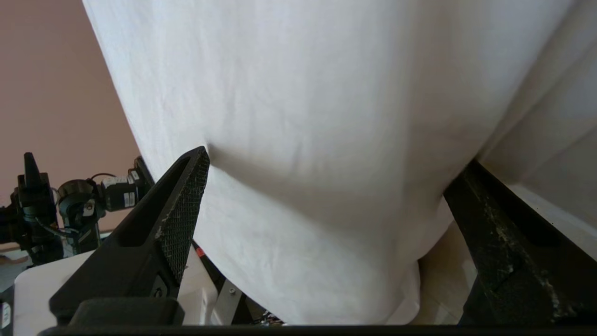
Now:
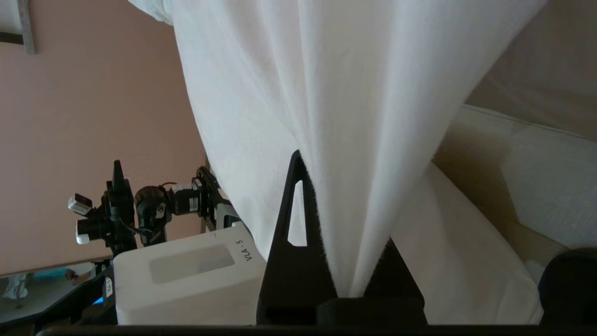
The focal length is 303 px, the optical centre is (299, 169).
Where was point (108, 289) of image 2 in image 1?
[5, 317]
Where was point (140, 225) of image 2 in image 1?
[65, 224]
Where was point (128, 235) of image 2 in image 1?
[50, 236]
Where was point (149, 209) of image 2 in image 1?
[74, 206]
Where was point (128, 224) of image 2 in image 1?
[49, 225]
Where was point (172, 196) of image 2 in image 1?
[103, 191]
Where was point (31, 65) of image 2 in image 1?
out of view
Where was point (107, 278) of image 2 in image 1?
[5, 303]
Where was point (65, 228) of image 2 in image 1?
out of view
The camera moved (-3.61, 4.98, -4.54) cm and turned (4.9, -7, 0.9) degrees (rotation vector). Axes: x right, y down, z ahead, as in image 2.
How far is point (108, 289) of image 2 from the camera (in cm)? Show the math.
Same point in image 1: (5, 317)
Lens distortion: small
With the camera's turn undone = (5, 317) rotated by (-4.9, 7, -0.9) degrees = (61, 337)
Disparity in y = 337 - 289 = 48 px
Pixels from centre = 337 - 169 = 168 px
Depth = (focal length × move down - pixels from centre × move ahead) / disparity = (303 × 4.98 - 168 × (-4.54)) / 48 = (1508.94 - (-762.72)) / 48 = 2271.66 / 48 = 47.3 cm
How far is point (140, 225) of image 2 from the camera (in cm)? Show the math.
Same point in image 1: (65, 224)
Lens distortion: small
With the camera's turn undone = (65, 224) rotated by (-4.9, 7, -0.9) degrees = (117, 249)
Disparity in y = 249 - 225 = 24 px
Pixels from centre = 249 - 169 = 80 px
Depth = (focal length × move down - pixels from centre × move ahead) / disparity = (303 × 4.98 - 80 × (-4.54)) / 24 = (1508.94 - (-363.2)) / 24 = 1872.14 / 24 = 78.0 cm
